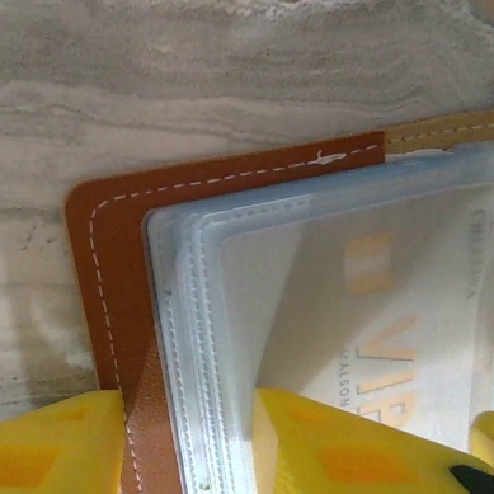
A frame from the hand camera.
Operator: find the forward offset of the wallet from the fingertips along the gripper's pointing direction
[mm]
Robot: ~7 millimetres.
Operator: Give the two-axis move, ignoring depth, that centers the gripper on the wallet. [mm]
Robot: 30 millimetres to the right, then 27 millimetres up.
